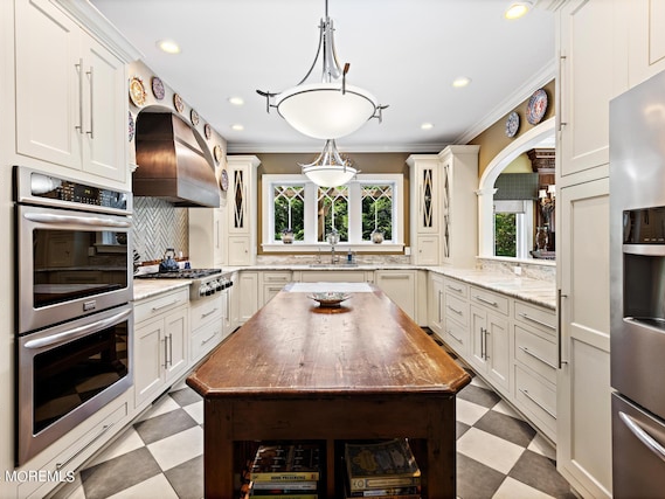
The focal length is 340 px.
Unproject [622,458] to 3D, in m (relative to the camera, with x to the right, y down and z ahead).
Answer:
(1.01, 0.73, 1.19)

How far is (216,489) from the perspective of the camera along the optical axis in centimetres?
96

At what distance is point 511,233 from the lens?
20.6 ft

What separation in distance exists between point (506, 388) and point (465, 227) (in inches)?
94.5

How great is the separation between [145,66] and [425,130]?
3.16 meters

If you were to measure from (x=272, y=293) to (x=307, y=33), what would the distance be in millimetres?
3107

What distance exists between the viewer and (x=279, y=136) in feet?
15.1

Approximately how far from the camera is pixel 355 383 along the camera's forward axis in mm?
1003

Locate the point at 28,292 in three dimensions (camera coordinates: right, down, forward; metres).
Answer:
(-1.26, 0.18, 1.42)

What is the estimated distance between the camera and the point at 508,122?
355 centimetres

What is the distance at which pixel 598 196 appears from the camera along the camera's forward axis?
1.41 m

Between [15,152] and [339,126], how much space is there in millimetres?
1355

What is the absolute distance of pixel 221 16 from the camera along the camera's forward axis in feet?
7.17

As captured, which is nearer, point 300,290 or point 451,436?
point 451,436

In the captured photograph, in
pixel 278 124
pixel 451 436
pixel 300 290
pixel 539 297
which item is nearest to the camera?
pixel 451 436

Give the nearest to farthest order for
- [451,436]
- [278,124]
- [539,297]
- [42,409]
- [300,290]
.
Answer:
[451,436]
[42,409]
[539,297]
[300,290]
[278,124]

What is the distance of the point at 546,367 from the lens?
6.70ft

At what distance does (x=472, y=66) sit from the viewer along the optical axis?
282cm

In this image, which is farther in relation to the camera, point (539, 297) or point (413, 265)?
point (413, 265)

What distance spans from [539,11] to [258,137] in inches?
135

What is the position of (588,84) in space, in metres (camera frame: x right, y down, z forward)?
(1.10, -0.71, 1.47)

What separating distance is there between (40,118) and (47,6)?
0.53 m

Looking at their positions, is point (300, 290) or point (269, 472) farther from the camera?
point (300, 290)
